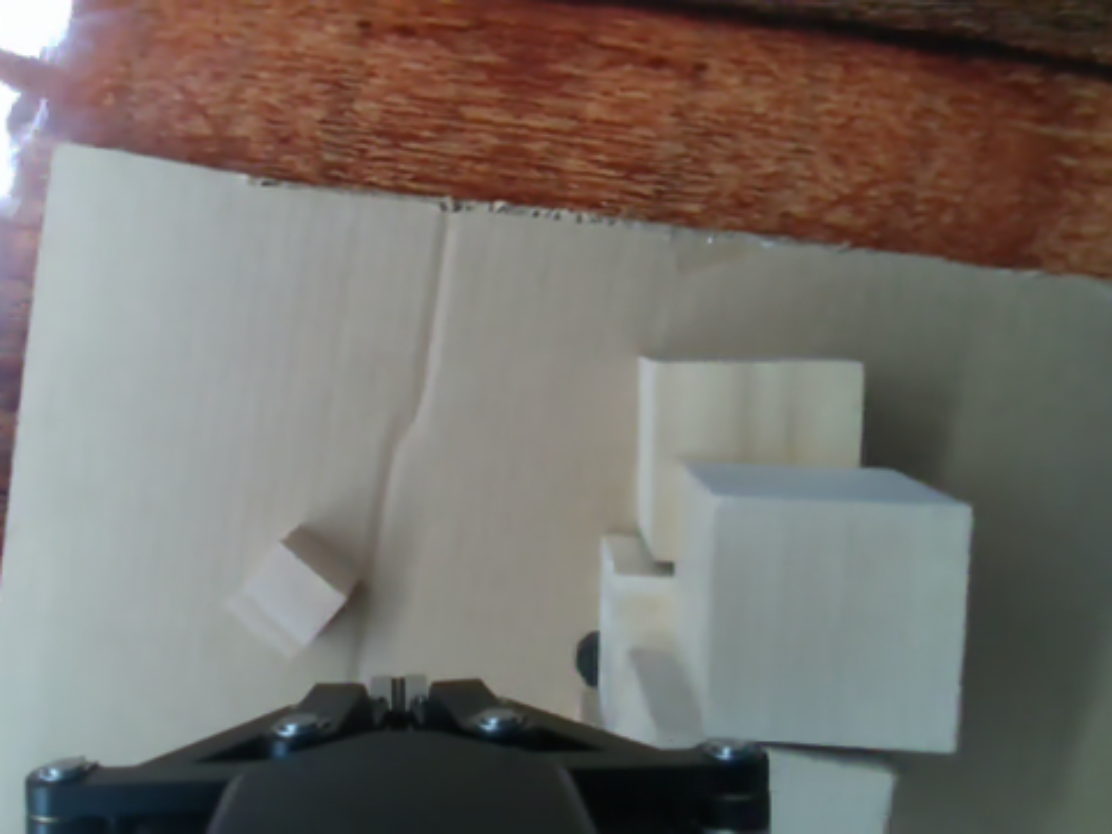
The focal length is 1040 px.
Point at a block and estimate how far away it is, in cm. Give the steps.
Position in the image: (295, 591)
Edges: (258, 634), (330, 550)
Size in pixels = sqrt((330 - 258)^2 + (634 - 550)^2) = 111 px
True size ≈ 3.9 cm
Distance from the camera = focal length * true size / size in pixels = 1040 * 3.9 / 111 = 36.5 cm
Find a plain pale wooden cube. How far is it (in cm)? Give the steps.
Position in the image: (730, 413)
Edges: (640, 459), (858, 459)
Size in pixels = 858 - 640 = 218 px
True size ≈ 6.2 cm
Distance from the camera = focal length * true size / size in pixels = 1040 * 6.2 / 218 = 29.6 cm
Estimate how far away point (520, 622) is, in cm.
38.1
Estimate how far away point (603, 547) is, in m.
0.367
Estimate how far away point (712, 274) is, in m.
0.365
